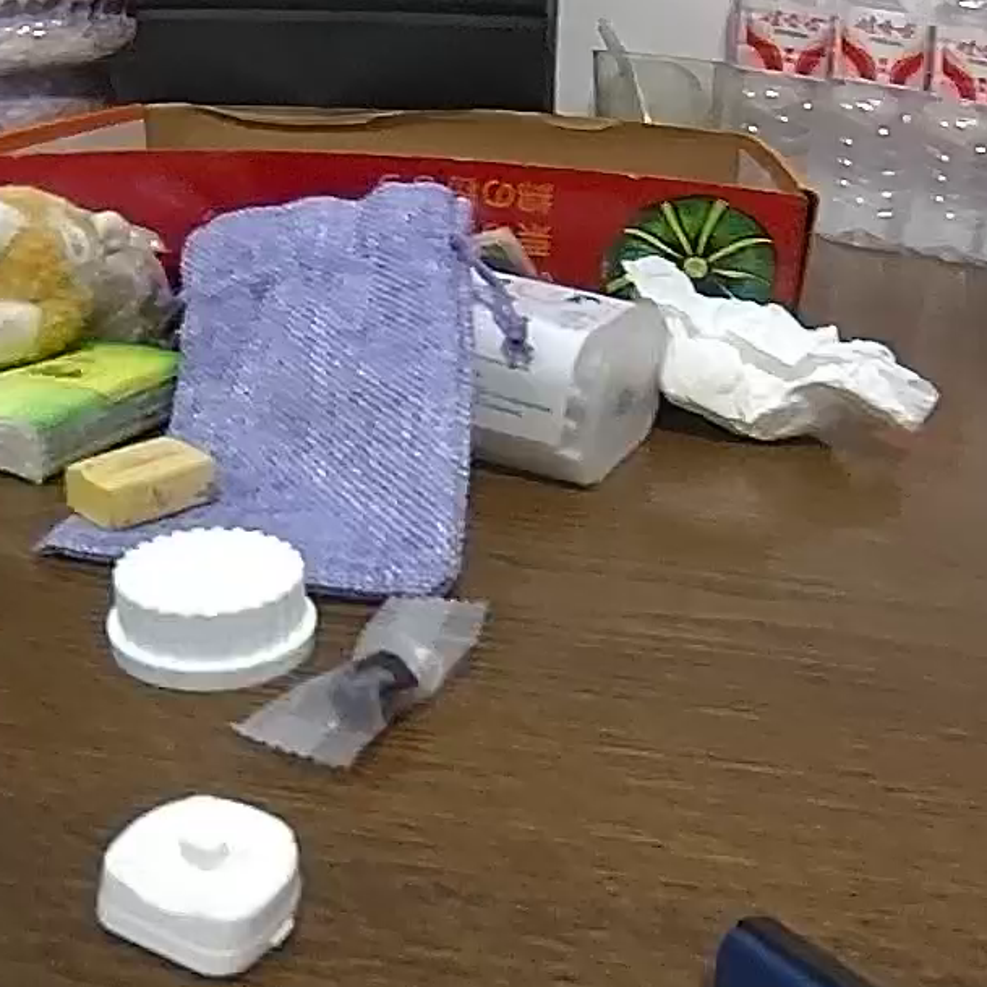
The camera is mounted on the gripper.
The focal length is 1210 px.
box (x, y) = (x=274, y=174)
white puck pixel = (x=201, y=882)
